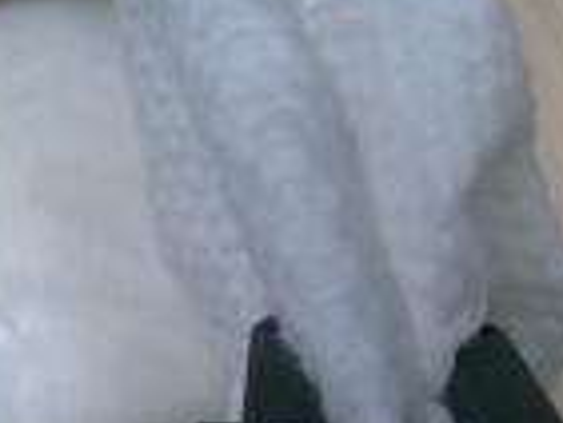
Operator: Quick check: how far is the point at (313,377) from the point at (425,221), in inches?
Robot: Roughly 0.8 inches
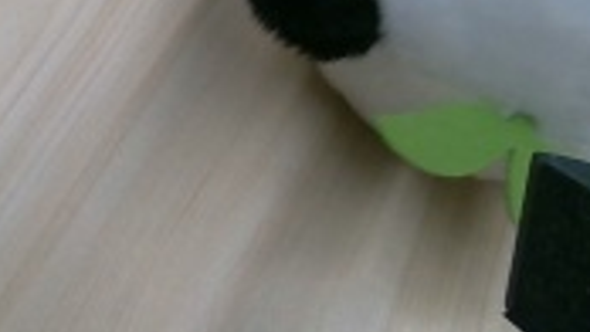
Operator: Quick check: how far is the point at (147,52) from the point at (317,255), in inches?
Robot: Roughly 3.0 inches
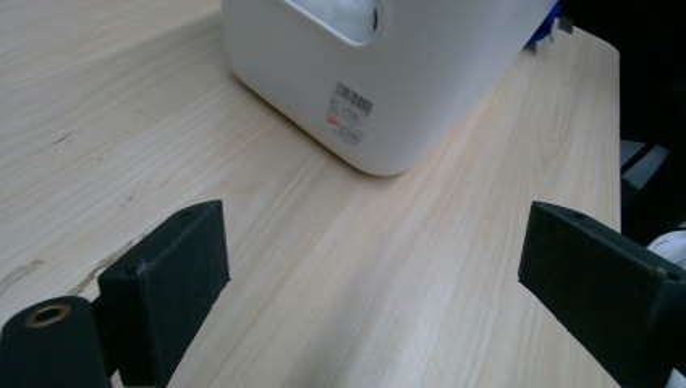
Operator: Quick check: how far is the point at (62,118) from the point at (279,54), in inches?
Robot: Roughly 5.4 inches
